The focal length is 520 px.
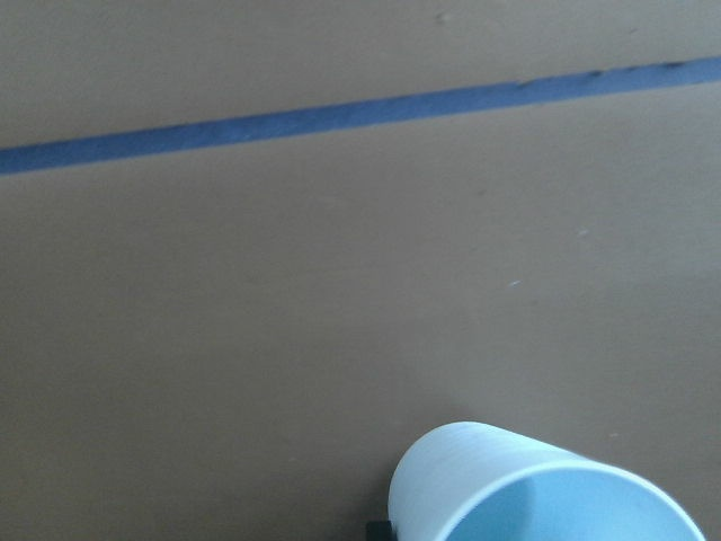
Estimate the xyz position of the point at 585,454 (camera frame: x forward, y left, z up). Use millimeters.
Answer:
(207, -88, -71)

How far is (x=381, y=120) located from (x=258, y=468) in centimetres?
14.4

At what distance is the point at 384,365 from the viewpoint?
0.205 m

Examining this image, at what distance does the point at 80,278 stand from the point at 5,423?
6.2 cm

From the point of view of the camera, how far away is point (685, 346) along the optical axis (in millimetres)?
210

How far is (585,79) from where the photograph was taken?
8.22 inches

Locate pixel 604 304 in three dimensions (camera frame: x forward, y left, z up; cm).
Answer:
(20.9, -9.7, -1.2)

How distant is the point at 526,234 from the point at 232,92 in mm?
128

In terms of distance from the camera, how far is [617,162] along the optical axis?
0.688 ft

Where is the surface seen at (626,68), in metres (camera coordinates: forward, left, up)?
(0.209, -0.107, 0.082)

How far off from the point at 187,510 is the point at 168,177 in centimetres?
12.8

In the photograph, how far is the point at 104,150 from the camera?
0.660 ft

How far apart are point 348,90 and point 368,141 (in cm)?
2.1

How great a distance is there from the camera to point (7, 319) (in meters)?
0.199

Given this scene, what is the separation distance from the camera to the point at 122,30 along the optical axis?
201 mm

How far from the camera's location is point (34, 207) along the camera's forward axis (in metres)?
0.200

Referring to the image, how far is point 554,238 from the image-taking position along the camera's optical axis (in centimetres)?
20.8

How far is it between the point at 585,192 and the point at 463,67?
69mm
